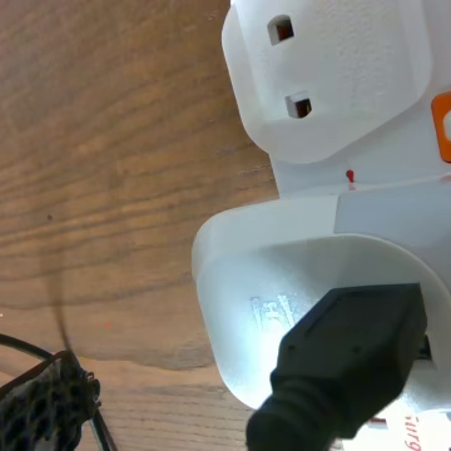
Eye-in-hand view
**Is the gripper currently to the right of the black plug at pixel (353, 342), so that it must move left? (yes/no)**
No

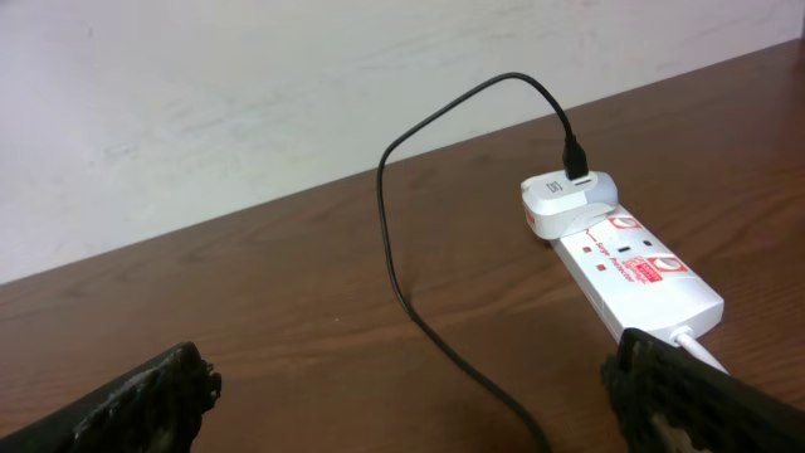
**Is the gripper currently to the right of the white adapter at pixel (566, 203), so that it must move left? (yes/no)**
No

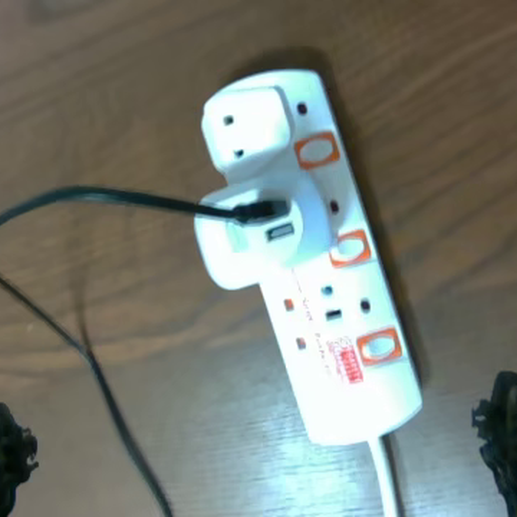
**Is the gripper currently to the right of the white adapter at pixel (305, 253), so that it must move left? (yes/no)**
No

